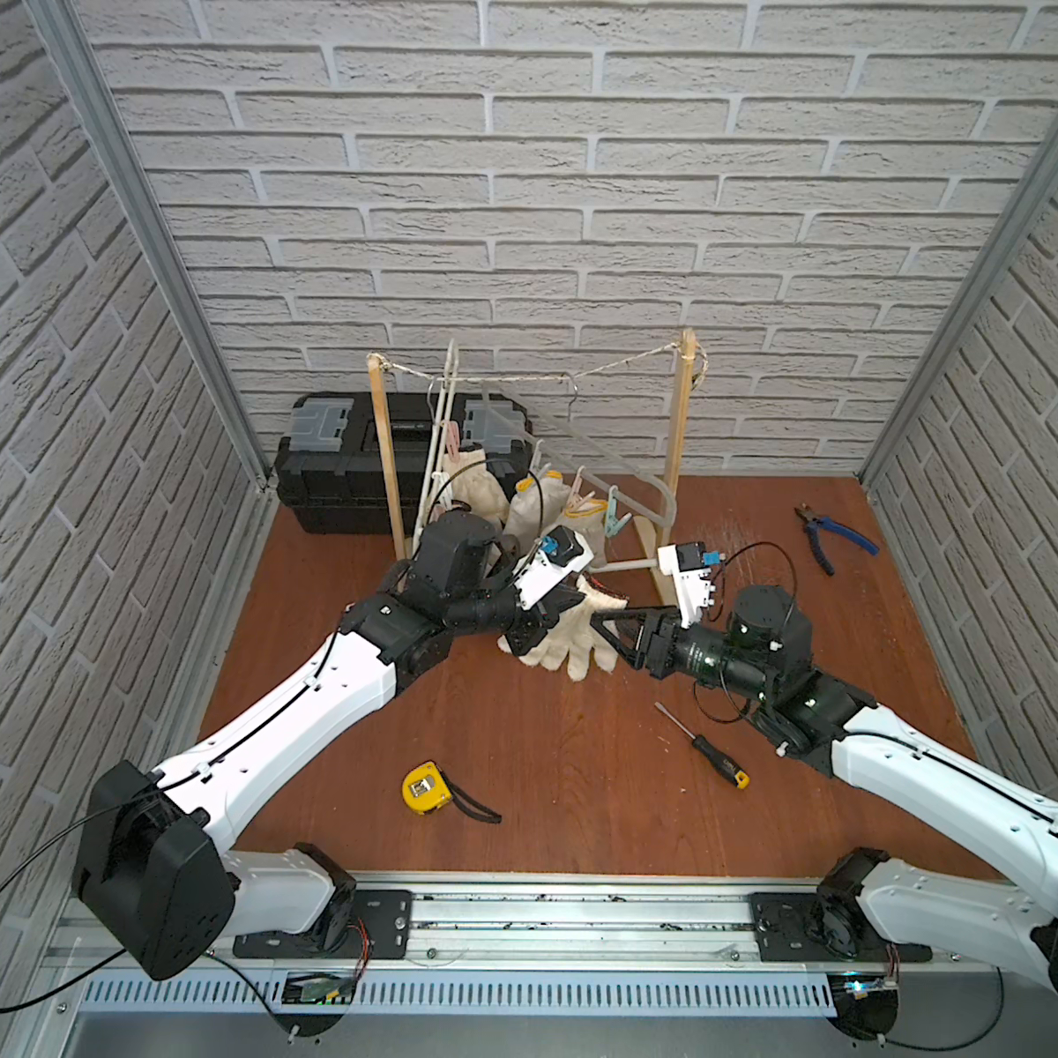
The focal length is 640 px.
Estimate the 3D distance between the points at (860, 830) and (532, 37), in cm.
105.1
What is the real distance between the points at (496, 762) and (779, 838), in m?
0.38
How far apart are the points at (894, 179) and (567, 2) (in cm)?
48.3
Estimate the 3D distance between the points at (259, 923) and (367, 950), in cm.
22.6
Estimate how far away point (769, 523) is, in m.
1.16
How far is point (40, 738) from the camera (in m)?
0.71
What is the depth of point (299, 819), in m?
0.83
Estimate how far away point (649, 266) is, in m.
0.95
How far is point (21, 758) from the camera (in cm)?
68.8
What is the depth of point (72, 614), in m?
0.77
